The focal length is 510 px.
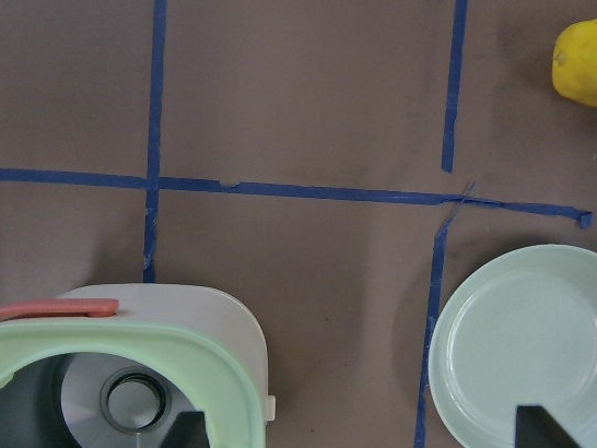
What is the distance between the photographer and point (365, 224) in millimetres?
429

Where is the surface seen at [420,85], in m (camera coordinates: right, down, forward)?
(0.102, -0.115, 0.418)

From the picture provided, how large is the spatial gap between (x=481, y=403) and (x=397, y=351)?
3.43 inches

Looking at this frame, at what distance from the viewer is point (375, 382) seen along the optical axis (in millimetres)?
441

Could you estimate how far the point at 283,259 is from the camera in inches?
16.96

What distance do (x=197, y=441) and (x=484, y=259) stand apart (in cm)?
35.2

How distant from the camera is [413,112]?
420 millimetres

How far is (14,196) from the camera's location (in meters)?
0.425

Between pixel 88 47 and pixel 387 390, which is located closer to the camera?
pixel 88 47

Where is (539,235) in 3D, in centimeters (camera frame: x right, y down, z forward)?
(21.0, 1.0, 43.0)

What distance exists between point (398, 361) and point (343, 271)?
0.309 ft

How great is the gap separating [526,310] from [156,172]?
1.101 feet

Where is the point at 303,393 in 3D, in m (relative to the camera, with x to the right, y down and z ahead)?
(0.004, 0.149, 0.441)

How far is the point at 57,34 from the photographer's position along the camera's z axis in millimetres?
412

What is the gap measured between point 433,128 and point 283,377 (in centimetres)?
25.0

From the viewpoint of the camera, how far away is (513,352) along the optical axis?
43.1 centimetres

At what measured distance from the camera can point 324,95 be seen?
1.374 feet

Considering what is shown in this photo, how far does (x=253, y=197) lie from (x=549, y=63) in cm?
27.3

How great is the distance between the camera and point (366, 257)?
0.431 m
